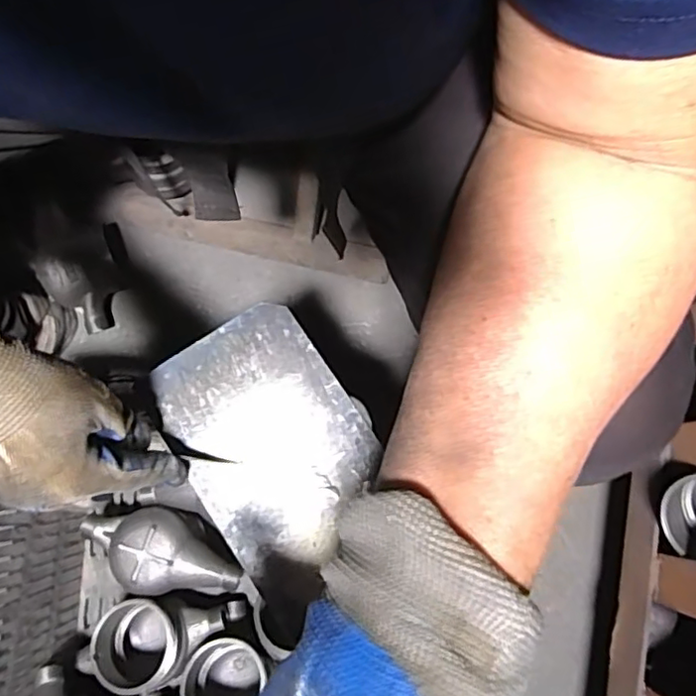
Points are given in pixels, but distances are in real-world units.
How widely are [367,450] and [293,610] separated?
0.364 feet

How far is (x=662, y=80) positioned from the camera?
0.585 ft

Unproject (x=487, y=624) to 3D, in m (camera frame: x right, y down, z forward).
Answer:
(0.039, 0.077, 0.168)

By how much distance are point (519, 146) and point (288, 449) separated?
0.254 meters

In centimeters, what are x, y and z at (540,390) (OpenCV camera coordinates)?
(6.0, 1.3, 18.9)

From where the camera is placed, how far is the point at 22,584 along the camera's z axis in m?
0.531

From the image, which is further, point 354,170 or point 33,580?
point 33,580

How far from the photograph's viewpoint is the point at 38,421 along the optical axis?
29.3 centimetres

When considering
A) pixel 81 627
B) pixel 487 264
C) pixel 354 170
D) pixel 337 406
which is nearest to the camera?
pixel 487 264

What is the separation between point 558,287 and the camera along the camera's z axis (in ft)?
0.642

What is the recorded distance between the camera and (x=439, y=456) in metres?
0.192

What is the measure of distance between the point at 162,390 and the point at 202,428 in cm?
3.9

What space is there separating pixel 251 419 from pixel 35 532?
278 mm

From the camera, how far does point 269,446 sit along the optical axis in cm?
40.9

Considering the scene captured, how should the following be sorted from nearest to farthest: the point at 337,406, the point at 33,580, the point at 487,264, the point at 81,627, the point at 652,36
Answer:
the point at 652,36 < the point at 487,264 < the point at 337,406 < the point at 33,580 < the point at 81,627

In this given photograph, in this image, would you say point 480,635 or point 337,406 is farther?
point 337,406

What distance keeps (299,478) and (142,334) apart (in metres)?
0.381

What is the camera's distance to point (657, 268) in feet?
0.658

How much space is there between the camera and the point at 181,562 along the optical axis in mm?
564

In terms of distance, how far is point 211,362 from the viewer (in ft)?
1.373

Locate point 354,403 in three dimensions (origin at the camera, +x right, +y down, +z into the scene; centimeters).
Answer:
(0.4, 3.8, 41.6)

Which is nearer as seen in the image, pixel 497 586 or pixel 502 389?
pixel 497 586

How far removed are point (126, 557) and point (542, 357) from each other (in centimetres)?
49.5
